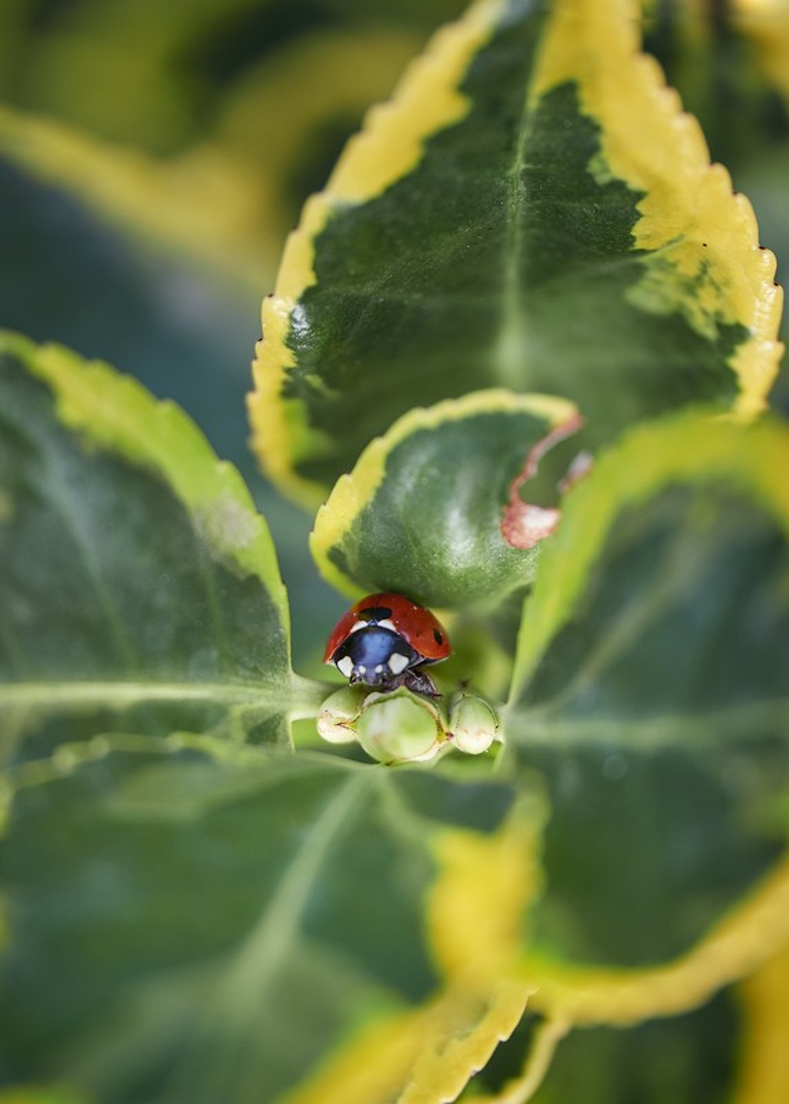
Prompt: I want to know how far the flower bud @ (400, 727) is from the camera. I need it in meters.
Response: Roughly 0.078 meters from the viewpoint.

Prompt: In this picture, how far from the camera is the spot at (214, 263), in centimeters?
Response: Somewhere near 10.8 centimeters.

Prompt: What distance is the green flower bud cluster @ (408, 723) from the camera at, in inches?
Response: I'd estimate 3.1 inches.

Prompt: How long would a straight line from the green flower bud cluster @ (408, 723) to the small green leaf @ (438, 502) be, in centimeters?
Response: It comes to 1.1 centimeters.

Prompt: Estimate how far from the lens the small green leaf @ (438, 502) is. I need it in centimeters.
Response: It's roughly 8.3 centimeters from the lens.

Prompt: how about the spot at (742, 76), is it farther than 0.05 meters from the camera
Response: Yes.

